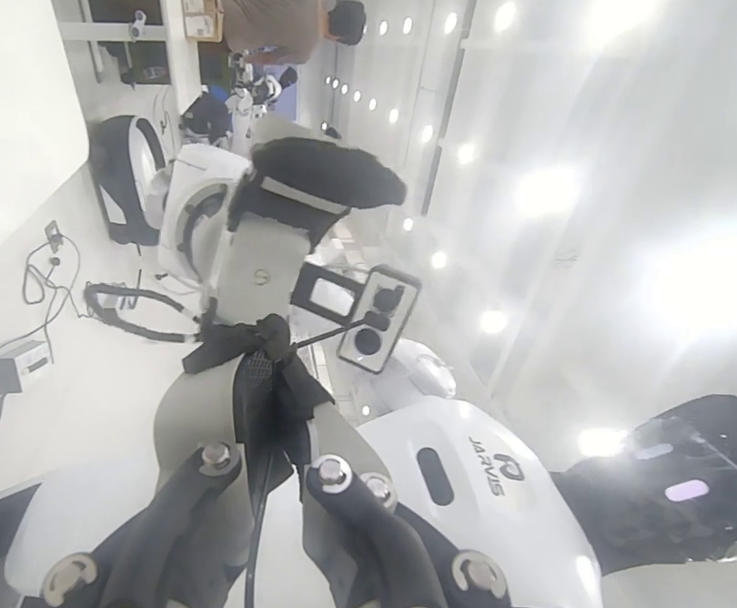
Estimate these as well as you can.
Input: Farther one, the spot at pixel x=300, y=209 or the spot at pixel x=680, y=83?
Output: the spot at pixel x=680, y=83
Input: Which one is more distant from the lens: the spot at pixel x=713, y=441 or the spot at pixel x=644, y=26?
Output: the spot at pixel x=644, y=26
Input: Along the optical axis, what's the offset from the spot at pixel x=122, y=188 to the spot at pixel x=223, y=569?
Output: -2.09 meters
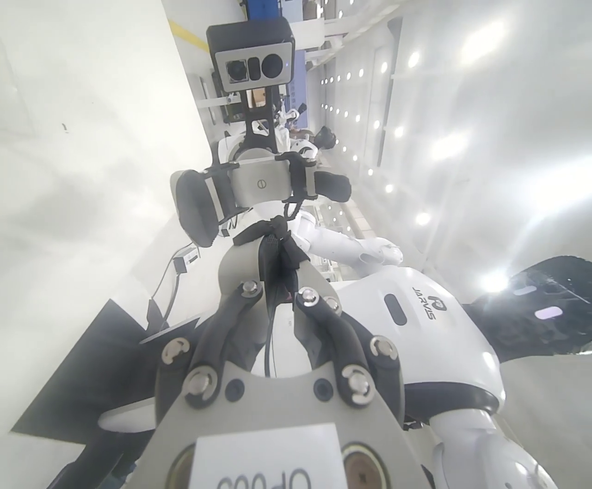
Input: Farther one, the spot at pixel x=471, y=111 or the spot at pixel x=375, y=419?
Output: the spot at pixel x=471, y=111
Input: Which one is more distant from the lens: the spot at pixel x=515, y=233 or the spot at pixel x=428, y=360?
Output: the spot at pixel x=515, y=233
